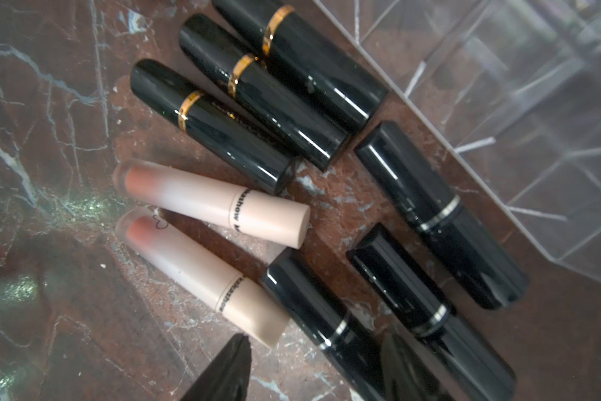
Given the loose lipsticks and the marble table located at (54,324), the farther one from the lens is the marble table.
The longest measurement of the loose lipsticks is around 7.9 centimetres.
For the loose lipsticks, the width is 1.6 centimetres.
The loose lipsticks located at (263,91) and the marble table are 19.0 centimetres apart.
